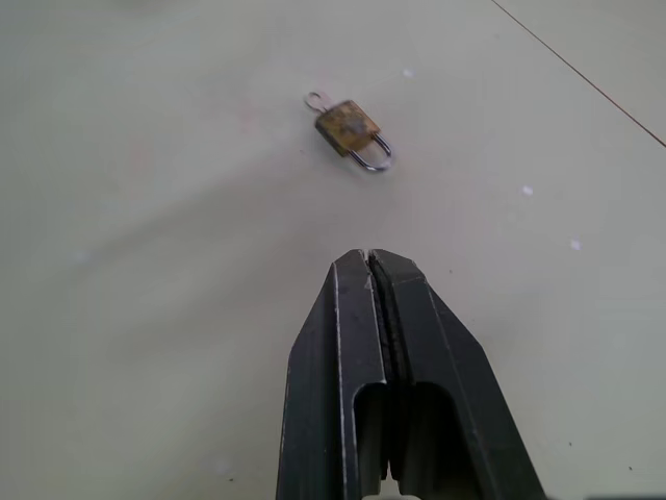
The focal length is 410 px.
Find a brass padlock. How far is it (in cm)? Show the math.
Location: (343, 124)
Edges: (311, 92), (387, 169)
Span in pixels = √((387 − 311)² + (169 − 92)²) = 108 px
Physical span ≈ 5.6 cm
Distance from the camera = focal length × physical span ÷ span in pixels = 410 × 5.6 ÷ 108 = 21.3 cm
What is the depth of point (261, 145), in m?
0.189
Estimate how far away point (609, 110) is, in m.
0.241
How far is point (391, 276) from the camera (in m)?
0.076
